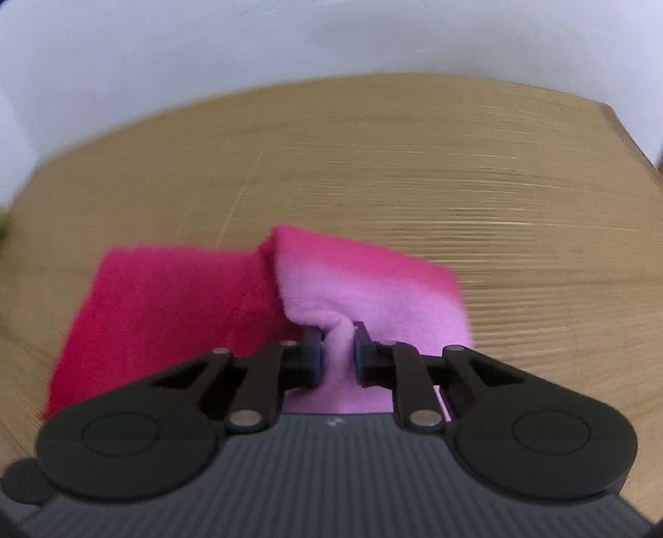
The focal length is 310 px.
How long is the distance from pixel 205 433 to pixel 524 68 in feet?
2.27

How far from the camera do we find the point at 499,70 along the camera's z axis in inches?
16.82

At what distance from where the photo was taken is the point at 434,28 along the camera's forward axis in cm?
39.6

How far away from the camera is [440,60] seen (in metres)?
0.45

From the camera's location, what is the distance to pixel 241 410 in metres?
0.06

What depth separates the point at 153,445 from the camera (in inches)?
1.89

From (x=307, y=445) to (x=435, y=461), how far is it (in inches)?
0.99

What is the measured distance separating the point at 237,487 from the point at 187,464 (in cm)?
1.1

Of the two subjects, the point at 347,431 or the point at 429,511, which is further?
the point at 347,431

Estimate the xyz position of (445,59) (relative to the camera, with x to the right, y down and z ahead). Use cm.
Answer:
(20.5, -42.7, 44.3)

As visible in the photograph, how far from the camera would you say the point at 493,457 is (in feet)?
0.15

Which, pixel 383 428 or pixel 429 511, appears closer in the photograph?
pixel 429 511

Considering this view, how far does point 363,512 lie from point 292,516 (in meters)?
0.01

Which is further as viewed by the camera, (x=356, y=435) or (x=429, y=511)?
(x=356, y=435)

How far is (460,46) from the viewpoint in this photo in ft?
1.36

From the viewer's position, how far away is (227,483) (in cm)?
4.4

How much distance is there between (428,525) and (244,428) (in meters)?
0.04

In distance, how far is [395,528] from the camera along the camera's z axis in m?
0.04

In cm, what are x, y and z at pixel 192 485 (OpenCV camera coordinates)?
(-2.5, 3.6, 4.1)

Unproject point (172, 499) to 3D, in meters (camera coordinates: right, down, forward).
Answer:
(-0.028, 0.036, 0.037)
